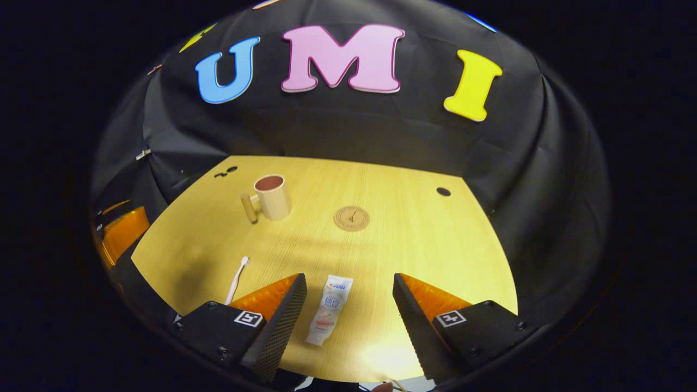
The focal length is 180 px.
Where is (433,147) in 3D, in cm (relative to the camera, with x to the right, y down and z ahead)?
(30.5, -21.9, 55.5)

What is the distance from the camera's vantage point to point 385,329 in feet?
0.677

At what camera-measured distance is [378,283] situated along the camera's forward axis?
28.5 cm

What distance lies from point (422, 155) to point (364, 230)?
41.0cm

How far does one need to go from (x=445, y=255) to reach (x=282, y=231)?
37.7 centimetres

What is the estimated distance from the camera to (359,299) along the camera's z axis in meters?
0.257

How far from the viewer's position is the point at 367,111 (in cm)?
49.0

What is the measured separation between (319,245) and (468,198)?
517mm

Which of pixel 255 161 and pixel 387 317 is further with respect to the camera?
pixel 255 161

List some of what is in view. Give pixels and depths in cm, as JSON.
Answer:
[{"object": "toothpaste", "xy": [329, 310], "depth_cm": 23.0}]

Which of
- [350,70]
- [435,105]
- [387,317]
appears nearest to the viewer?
[387,317]

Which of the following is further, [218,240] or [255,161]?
[255,161]

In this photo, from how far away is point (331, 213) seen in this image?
43.9 centimetres

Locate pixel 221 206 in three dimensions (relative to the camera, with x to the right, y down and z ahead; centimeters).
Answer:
(-39.1, 2.2, 43.3)

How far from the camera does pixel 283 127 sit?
0.560 metres

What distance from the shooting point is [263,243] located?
13.57 inches

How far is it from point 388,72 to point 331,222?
50.5cm

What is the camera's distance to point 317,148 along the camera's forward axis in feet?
2.089
